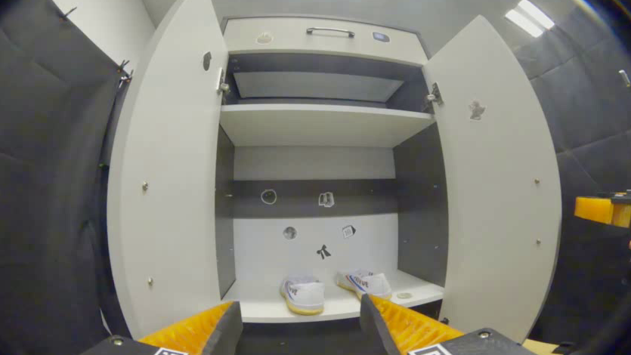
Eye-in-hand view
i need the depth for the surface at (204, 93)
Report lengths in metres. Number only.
0.331
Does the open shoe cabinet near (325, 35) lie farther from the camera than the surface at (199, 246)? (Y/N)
Y.
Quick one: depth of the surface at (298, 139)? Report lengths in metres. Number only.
0.632
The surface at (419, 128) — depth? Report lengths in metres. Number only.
0.542
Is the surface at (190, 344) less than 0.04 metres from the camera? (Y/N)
N.
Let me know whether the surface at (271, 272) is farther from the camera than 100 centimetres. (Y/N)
N.
